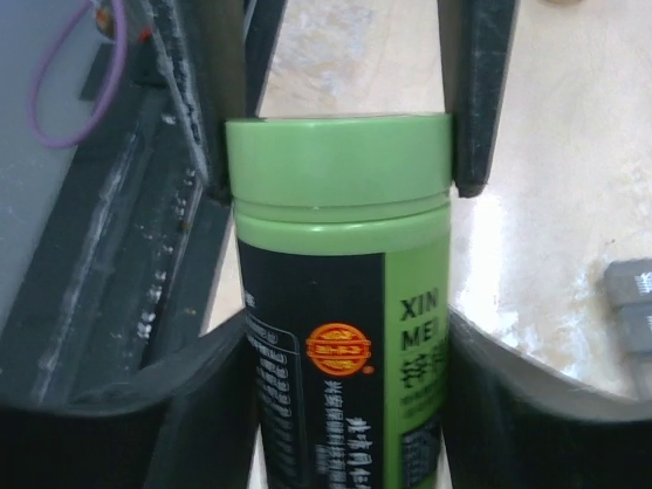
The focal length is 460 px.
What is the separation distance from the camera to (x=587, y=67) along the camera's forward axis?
359 mm

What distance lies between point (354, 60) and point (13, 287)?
1.071ft

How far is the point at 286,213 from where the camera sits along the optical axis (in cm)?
8.7

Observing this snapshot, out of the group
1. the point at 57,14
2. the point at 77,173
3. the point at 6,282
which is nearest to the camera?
the point at 6,282

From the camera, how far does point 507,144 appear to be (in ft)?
1.129

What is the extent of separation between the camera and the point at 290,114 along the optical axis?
0.388 m

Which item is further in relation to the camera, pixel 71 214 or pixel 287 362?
pixel 71 214

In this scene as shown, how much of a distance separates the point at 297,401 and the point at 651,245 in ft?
0.995

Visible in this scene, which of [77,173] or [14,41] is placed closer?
[77,173]

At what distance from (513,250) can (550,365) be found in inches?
3.14

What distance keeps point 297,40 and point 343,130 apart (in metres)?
0.377

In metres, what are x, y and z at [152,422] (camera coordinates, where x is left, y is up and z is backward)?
(0.023, -0.024, -0.062)

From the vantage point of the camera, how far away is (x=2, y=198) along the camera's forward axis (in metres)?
0.393

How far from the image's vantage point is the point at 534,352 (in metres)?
0.284

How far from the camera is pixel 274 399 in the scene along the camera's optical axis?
0.102m

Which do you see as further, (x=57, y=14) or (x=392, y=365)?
(x=57, y=14)

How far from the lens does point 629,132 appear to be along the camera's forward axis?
33.1 centimetres

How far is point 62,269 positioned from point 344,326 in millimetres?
334

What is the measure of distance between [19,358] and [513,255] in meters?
0.355

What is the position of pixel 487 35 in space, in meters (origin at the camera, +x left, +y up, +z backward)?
(-0.029, 0.038, -0.083)

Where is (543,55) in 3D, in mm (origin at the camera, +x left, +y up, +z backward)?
(-179, 156, -370)

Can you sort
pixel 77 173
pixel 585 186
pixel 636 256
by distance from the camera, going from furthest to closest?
1. pixel 77 173
2. pixel 585 186
3. pixel 636 256

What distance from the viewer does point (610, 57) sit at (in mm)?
359
